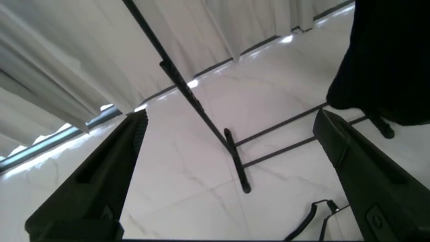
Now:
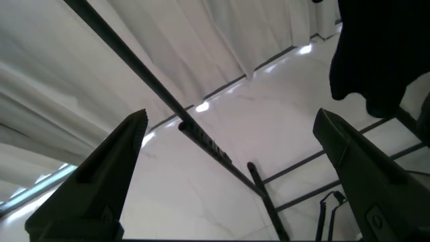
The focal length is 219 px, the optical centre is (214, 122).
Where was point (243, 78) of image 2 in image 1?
[230, 61]
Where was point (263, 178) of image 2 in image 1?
[236, 141]
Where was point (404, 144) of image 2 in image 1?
[353, 117]
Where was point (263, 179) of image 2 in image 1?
[235, 142]
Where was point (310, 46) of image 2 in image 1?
[291, 36]
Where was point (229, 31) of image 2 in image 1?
[219, 16]
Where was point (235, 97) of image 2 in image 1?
[222, 76]
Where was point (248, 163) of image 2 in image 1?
[225, 129]
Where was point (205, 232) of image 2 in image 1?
[182, 184]
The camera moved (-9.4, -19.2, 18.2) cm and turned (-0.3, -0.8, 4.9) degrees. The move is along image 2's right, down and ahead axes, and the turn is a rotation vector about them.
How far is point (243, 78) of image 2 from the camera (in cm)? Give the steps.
Match in image 1: (230, 61)
Lens distortion: small
Corrected for the turn = (230, 61) rotated by (0.3, 0.8, -4.9) degrees = (228, 58)
Disparity in y = 58 - 78 = -20 px
Pixels from centre = 58 - 122 = -64 px
Depth = (focal length * move down - pixels from centre * move ahead) / disparity = (219 * (-19.2) - (-64) * 18.2) / (-20) = (-4204.8 - (-1164.8)) / (-20) = -3040 / (-20) = 152.0 cm
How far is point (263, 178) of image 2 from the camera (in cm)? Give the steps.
Match in image 1: (236, 141)
Lens distortion: small
Corrected for the turn = (236, 141) rotated by (0.3, 0.8, -4.9) degrees = (241, 138)
Disparity in y = 138 - 178 = -40 px
Pixels from centre = 138 - 122 = 16 px
Depth = (focal length * move down - pixels from centre * move ahead) / disparity = (219 * (-19.2) - 16 * 18.2) / (-40) = (-4204.8 - 291.2) / (-40) = -4496 / (-40) = 112.4 cm
